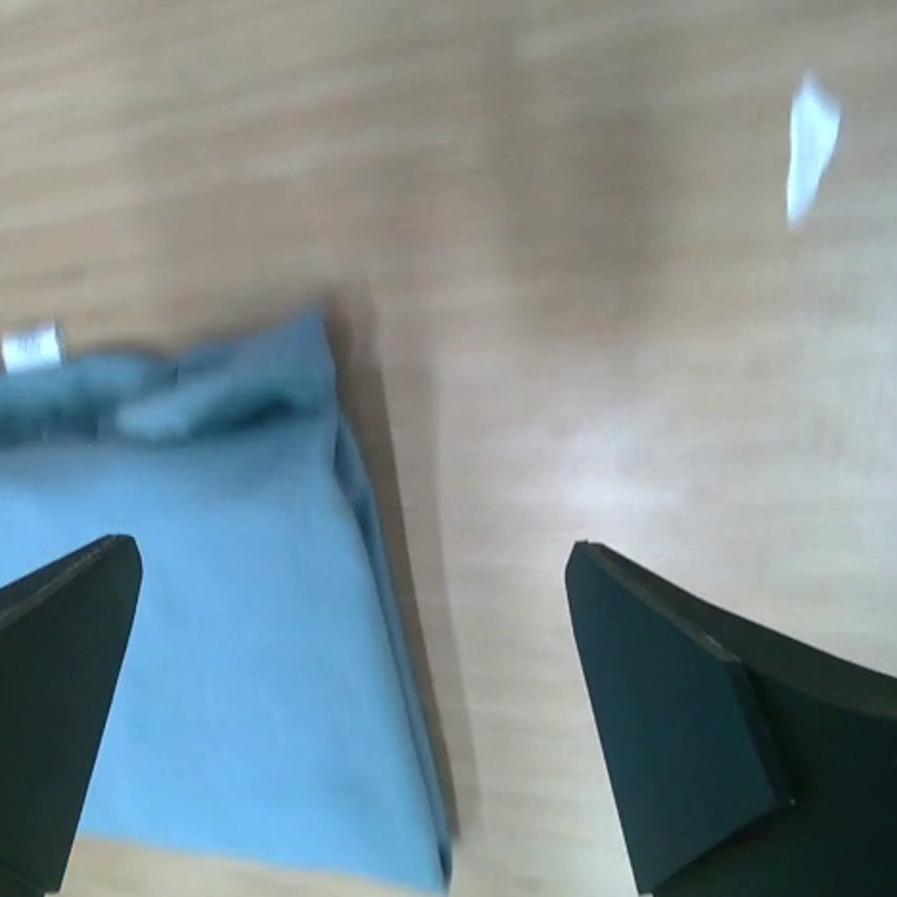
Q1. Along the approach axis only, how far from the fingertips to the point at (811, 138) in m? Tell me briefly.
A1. 0.088 m.

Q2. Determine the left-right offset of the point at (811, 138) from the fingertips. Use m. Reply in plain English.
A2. 0.108 m to the right to line up with the point at (811, 138).

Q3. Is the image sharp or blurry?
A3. It is rather blurry, especially on the surface and the items lying on it.

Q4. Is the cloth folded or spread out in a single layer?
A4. It looks folded, with layers showing along its edge.

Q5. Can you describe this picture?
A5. Two dark gripper fingers hang over a light wood-look surface with a piece of blue fabric on the left and a small white scrap toward the upper right.

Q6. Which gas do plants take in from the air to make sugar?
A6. Plants take in carbon dioxide.

